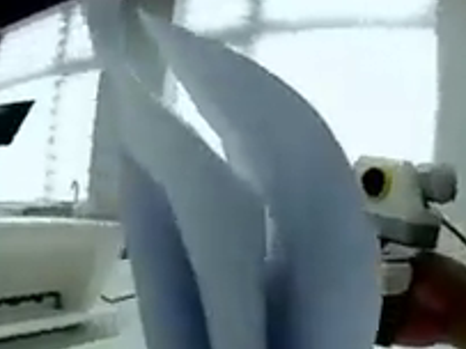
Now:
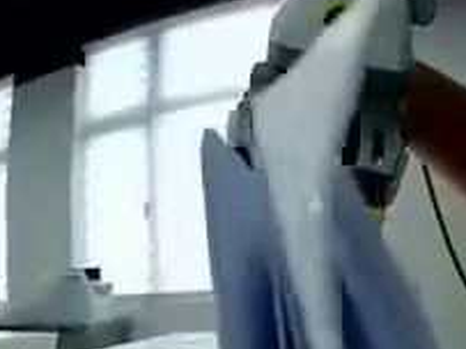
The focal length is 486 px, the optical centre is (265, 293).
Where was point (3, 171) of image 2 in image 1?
[96, 75]
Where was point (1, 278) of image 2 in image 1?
[82, 179]
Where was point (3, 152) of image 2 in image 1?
[97, 58]
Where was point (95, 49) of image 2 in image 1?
out of view
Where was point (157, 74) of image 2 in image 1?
out of view
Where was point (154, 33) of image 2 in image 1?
out of view
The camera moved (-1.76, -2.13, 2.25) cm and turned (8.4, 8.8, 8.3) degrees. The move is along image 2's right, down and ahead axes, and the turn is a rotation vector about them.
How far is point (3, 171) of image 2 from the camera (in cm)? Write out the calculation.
Same point in image 1: (96, 75)
Lens distortion: too large to triangulate
Depth by eye ≈ 319.0 cm
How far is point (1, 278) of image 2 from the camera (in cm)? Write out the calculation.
Same point in image 1: (82, 179)
Lens distortion: too large to triangulate
Depth by eye ≈ 316.7 cm
